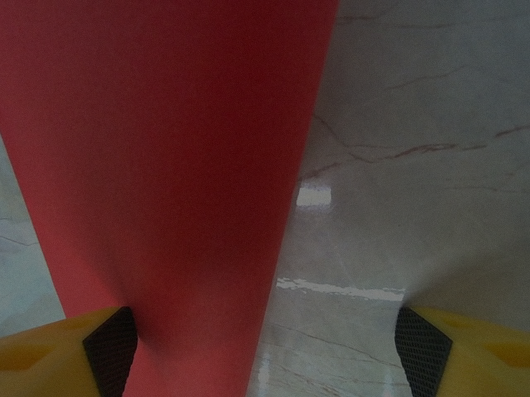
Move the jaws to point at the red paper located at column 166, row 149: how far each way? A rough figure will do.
Left by 2 cm and up by 5 cm
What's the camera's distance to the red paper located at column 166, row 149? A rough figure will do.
7 cm
